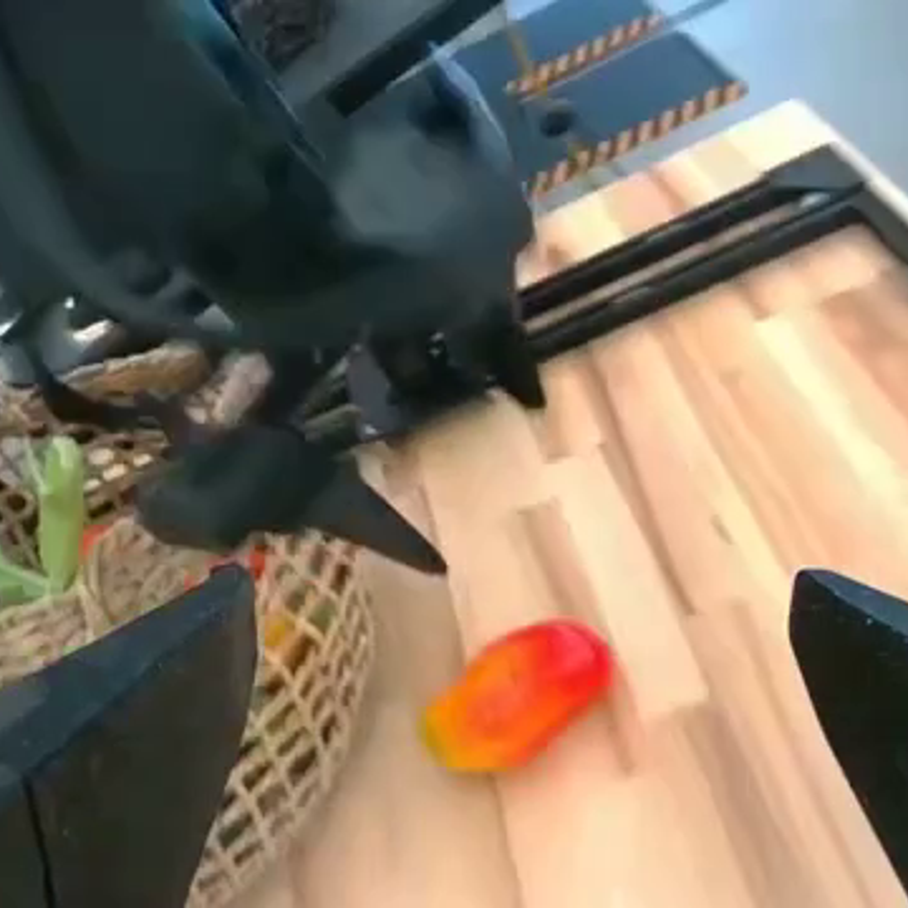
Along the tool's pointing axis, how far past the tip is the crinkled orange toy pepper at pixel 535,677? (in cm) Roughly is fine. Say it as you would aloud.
Twenty-nine centimetres
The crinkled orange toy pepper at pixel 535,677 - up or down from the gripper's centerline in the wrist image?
Down
